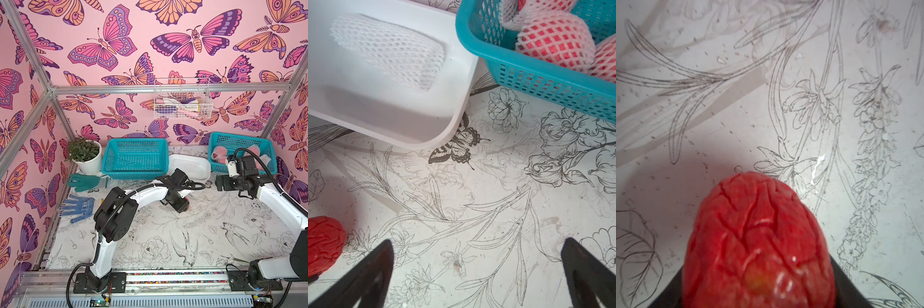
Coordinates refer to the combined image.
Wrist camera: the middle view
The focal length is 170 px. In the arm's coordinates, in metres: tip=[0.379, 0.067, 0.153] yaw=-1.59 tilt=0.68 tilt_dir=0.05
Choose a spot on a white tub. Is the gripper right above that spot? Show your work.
White tub: pixel (363, 115)
Going straight down, the gripper lands at: (483, 215)
Error right in the picture ≈ -0.183 m
Error up in the picture ≈ 0.134 m
Picture right, in the arm's axes = (cos(yaw), sin(yaw)) = (cos(-1.59), sin(-1.59)) = (-0.019, -1.000)
Picture up, in the arm's axes = (-sin(yaw), cos(yaw)) = (1.000, -0.019)
Move = error right × picture right + error up × picture up = -0.183 × (-0.019, -1.000) + 0.134 × (1.000, -0.019) = (0.137, 0.180) m
Target = tip + move = (0.379, 0.067) + (0.137, 0.180) = (0.516, 0.247) m
Length of the move = √(0.137² + 0.180²) = 0.226 m
Lined up (within 0.02 m)? 0.226 ≥ 0.02, so no
